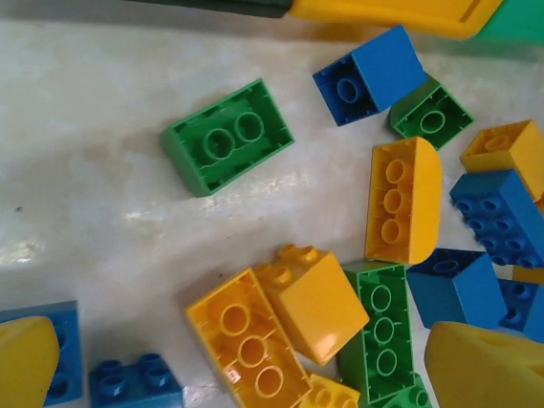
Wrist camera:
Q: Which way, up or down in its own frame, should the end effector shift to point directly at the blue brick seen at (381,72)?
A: Up.
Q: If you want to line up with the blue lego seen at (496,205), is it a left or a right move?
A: Right.
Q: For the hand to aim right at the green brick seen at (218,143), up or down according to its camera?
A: Up.
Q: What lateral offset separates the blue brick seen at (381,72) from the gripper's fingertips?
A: Right 0.067 meters.
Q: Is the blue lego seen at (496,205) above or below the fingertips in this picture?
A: Above.
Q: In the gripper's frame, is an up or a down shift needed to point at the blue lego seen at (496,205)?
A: Down.
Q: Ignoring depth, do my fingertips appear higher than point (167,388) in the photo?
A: Yes.
